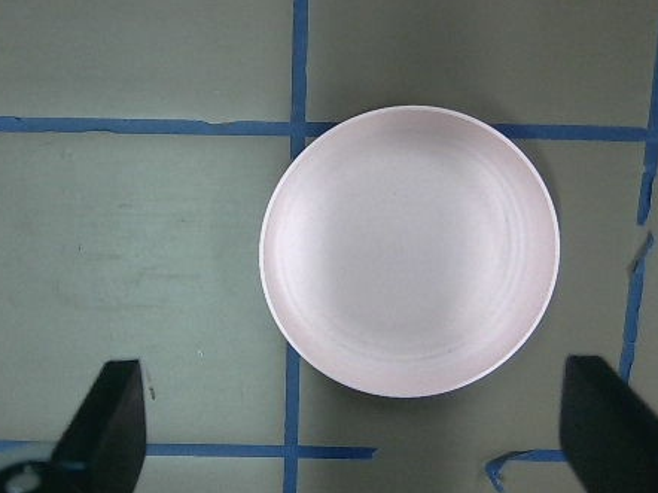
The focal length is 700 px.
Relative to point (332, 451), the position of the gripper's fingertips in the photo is higher.
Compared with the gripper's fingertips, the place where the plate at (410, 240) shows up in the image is higher.
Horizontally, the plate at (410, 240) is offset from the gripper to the right.
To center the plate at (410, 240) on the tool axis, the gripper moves 2.2 in right and 2.0 in down.
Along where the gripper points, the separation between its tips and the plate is 12.6 in.
